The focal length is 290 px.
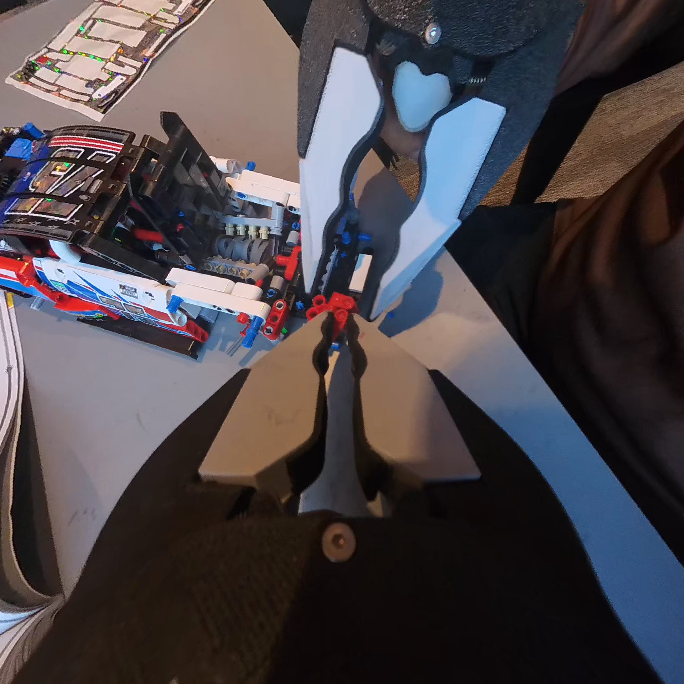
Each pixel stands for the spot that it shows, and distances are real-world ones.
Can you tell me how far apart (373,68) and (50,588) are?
0.305 m

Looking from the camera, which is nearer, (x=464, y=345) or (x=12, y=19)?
(x=464, y=345)

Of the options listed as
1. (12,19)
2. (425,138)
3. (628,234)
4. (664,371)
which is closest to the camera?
(425,138)

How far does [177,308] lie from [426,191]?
0.459 ft

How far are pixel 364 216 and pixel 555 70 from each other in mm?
124

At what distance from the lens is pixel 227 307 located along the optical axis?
15.0cm

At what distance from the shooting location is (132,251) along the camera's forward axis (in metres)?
0.162

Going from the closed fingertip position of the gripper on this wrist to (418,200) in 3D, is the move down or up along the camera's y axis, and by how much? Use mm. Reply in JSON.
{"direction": "up", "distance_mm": 47}

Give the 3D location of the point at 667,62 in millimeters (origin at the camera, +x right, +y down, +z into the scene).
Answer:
(245, -210, 216)

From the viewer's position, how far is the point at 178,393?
187mm

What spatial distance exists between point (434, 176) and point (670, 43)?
24.5cm

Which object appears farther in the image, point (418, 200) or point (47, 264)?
point (47, 264)

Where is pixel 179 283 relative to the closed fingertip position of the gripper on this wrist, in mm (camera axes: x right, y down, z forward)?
(-87, -17, 2)

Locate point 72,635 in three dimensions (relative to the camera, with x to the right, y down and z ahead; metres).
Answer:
(-0.040, 0.044, 0.043)

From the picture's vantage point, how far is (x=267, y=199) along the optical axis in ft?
0.570

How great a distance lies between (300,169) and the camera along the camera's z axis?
13.2 cm

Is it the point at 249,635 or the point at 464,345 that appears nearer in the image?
the point at 249,635

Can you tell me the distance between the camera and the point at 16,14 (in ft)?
1.201

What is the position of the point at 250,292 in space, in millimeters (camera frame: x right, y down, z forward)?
(-48, -26, 152)

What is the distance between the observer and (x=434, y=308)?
0.184 m

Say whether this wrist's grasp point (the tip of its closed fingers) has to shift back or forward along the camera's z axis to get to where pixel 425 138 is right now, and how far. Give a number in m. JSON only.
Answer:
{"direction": "back", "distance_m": 0.035}

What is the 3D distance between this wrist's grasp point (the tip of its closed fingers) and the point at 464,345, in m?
0.080

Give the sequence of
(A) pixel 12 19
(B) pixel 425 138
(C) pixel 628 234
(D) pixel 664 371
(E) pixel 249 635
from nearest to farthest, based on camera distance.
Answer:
(E) pixel 249 635 → (B) pixel 425 138 → (D) pixel 664 371 → (C) pixel 628 234 → (A) pixel 12 19

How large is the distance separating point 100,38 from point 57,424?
0.415 meters

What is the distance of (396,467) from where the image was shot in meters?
0.066

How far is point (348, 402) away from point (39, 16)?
0.598 metres

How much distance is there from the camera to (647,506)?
0.599 ft
